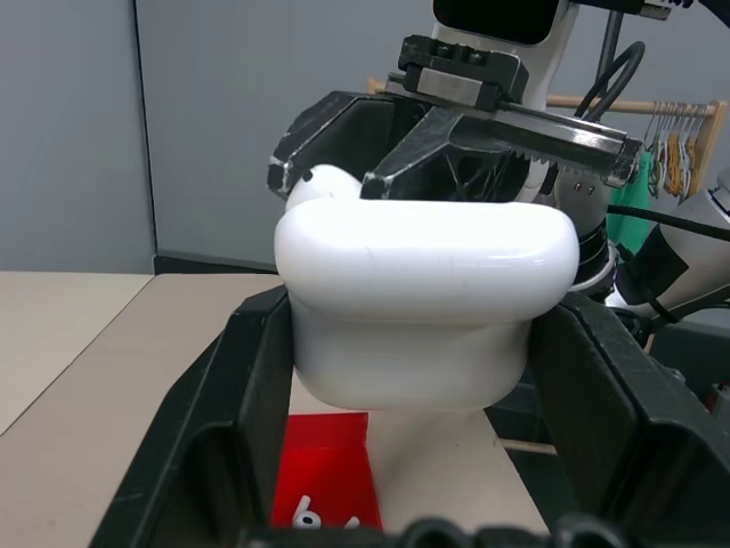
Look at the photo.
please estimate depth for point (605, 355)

Its depth is about 7 cm.

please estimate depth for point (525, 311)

Its depth is about 8 cm.

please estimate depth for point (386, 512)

Its depth is about 28 cm.

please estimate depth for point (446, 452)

Its depth is about 33 cm.

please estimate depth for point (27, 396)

Its depth is about 37 cm.

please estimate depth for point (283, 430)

Its depth is about 8 cm.

